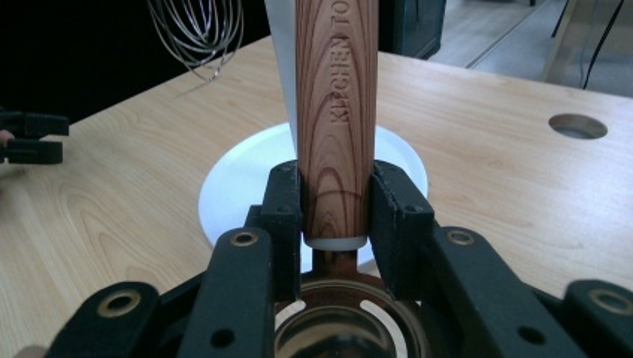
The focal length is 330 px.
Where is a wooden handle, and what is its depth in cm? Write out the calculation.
Pixel: (336, 23)
Edges: (297, 125), (373, 125)
Size in pixels = 373 - 297 = 76 px
Physical size ~ 2.2 cm
Depth = focal length * physical size / size in pixels = 330 * 2.2 / 76 = 9.6 cm
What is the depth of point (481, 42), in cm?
216.4
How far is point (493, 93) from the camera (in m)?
0.40
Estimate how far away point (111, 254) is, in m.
0.28
